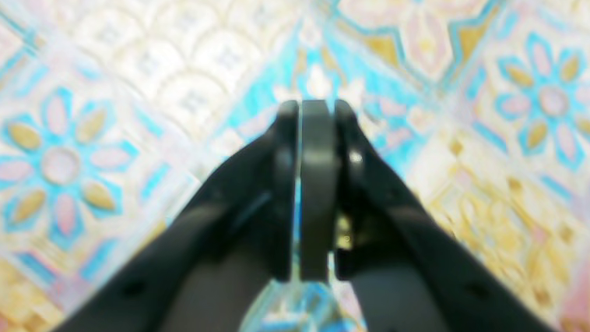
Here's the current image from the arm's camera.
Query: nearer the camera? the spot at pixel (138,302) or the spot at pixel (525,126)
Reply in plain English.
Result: Of the spot at pixel (138,302) and the spot at pixel (525,126), the shallower in depth is the spot at pixel (138,302).
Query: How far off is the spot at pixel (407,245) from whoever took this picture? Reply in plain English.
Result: From the viewpoint of this photo, the spot at pixel (407,245) is 7.2cm away.
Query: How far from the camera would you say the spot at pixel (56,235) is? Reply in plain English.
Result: The range from the camera to the spot at pixel (56,235) is 19.4cm.
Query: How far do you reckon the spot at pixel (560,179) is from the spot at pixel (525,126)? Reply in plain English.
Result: The Euclidean distance from the spot at pixel (560,179) to the spot at pixel (525,126) measures 3.2cm.
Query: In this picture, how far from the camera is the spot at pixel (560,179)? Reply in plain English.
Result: Along the camera's viewing axis, the spot at pixel (560,179) is 20.9cm out.
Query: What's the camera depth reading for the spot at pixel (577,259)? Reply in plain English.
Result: The picture puts the spot at pixel (577,259) at a depth of 20.2cm.
